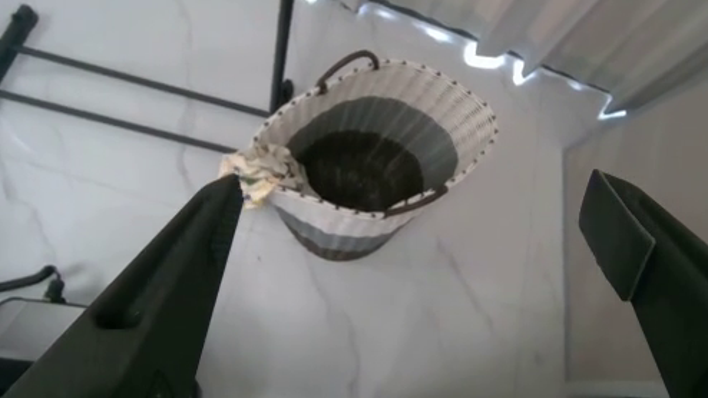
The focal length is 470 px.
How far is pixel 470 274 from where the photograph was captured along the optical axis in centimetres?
133.0

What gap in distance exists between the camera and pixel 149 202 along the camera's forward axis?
3.963ft

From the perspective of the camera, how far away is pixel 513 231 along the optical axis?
141.7 centimetres

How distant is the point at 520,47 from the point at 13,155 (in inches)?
60.51

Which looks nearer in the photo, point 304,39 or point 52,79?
point 52,79

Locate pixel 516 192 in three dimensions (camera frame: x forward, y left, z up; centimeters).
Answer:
(146.8, -52.5, 2.1)

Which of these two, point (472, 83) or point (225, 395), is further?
point (472, 83)

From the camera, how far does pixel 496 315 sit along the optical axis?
1301mm

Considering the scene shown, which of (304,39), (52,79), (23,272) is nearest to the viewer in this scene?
(23,272)

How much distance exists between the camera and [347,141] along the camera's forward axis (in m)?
1.23

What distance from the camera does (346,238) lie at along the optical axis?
979 millimetres

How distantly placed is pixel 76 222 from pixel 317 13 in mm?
947

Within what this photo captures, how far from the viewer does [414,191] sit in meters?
1.23

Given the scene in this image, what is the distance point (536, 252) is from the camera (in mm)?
1406

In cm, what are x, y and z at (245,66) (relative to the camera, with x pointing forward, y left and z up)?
(140.8, 32.2, 39.8)

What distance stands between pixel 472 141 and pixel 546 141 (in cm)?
65.9

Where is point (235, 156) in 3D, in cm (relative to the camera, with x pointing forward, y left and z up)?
(76.7, 19.1, 6.9)

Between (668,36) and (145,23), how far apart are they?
1.58 meters

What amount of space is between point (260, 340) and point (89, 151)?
2.142 feet

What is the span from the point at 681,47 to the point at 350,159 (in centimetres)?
107.9

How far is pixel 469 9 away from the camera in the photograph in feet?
4.98

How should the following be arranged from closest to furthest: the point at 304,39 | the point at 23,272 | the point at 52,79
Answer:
the point at 23,272 < the point at 52,79 < the point at 304,39
